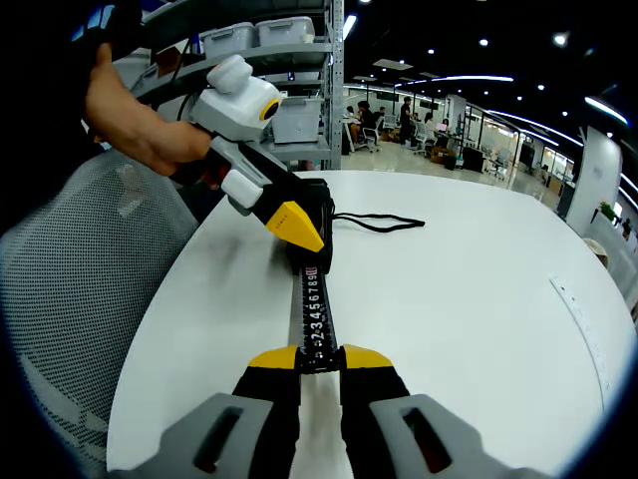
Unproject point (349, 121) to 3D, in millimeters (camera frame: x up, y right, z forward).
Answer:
(2434, 518, 3559)

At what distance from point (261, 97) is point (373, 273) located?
8.33 inches

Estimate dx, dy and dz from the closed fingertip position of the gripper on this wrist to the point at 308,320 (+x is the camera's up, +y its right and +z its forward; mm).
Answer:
(13, -13, 9)

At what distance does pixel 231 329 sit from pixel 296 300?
6.7 cm

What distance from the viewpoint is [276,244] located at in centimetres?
26.5

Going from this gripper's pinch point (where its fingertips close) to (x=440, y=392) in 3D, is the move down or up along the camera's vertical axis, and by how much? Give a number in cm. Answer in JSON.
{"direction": "down", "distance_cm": 5.0}

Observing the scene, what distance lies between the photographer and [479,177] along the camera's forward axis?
3.394m

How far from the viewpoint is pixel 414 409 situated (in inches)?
1.89

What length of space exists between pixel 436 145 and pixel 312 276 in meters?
5.024

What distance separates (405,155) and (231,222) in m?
4.682

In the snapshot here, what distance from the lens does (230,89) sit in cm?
13.5

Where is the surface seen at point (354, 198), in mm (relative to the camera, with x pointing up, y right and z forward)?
(90, 59, 380)

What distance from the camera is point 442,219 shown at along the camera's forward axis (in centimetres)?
32.8

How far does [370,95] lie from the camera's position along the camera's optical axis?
4790 mm

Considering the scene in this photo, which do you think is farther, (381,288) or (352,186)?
(352,186)

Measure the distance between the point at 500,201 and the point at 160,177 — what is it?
2.620ft

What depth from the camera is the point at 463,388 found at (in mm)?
112

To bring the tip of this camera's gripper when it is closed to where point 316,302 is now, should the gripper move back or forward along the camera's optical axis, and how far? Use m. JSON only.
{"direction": "forward", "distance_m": 0.022}

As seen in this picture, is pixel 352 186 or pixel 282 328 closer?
pixel 282 328

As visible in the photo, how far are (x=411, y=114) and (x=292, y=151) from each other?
5.519 metres

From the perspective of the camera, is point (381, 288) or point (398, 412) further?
point (381, 288)

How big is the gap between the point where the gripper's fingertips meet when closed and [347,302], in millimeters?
70

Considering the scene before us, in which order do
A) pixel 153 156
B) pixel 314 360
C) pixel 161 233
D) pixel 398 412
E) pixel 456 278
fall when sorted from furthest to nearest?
pixel 161 233 → pixel 456 278 → pixel 153 156 → pixel 314 360 → pixel 398 412

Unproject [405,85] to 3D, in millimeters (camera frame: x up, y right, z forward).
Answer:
(4734, 2420, 4498)

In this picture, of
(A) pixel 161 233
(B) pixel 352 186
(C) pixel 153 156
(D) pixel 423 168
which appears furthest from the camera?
(D) pixel 423 168

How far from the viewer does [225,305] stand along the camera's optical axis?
0.605 feet

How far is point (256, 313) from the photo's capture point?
180 mm
